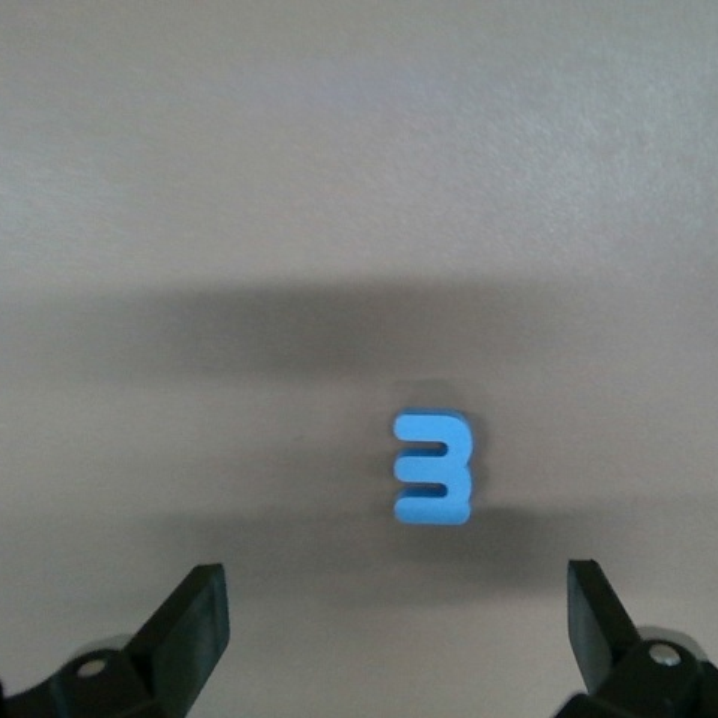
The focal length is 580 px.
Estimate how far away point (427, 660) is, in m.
0.203
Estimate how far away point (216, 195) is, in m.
0.173
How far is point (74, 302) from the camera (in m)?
0.182
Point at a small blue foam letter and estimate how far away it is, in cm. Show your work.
Position in the image: (442, 501)
Endpoints: (433, 409), (433, 522)
Apparent size = 522 - 409 = 113 px
Real size ≈ 3.7 cm
Depth = focal length * real size / apparent size = 580 * 3.7 / 113 = 19.0 cm
